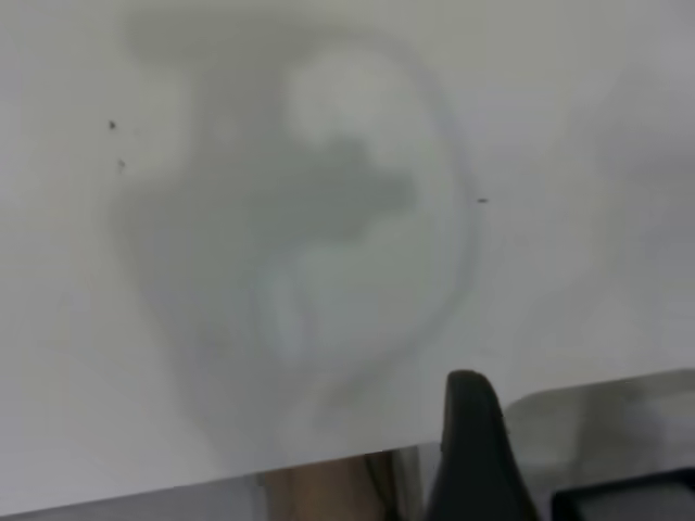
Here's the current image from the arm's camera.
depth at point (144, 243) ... 38.8 cm
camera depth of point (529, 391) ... 44.5 cm
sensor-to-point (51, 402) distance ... 41.0 cm
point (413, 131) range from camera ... 38.6 cm
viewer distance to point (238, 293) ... 40.3 cm
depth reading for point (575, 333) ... 43.7 cm
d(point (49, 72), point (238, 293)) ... 15.7 cm
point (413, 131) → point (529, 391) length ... 19.1 cm
